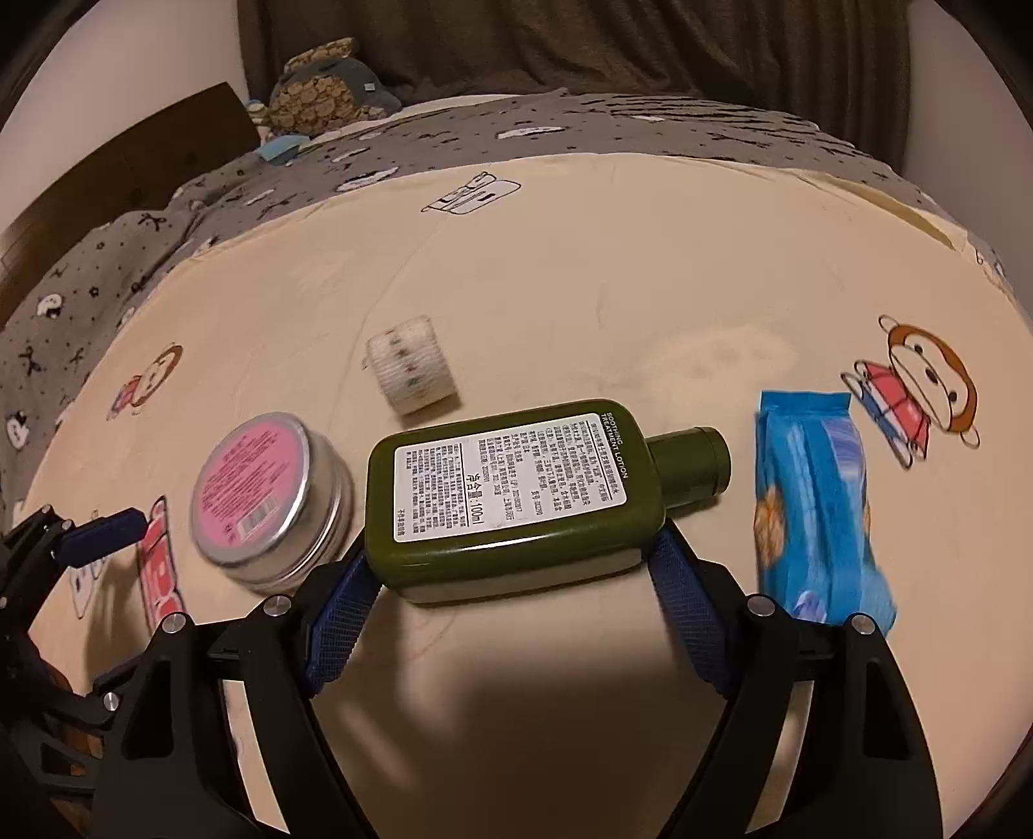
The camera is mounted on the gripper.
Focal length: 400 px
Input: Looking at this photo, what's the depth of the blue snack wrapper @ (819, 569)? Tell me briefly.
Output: Its depth is about 8 cm.
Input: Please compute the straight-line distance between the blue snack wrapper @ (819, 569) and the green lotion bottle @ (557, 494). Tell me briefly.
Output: About 8 cm, straight-line.
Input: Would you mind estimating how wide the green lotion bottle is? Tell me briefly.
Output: 5 cm wide.
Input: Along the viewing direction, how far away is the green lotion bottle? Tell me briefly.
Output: I'd say 10 cm.
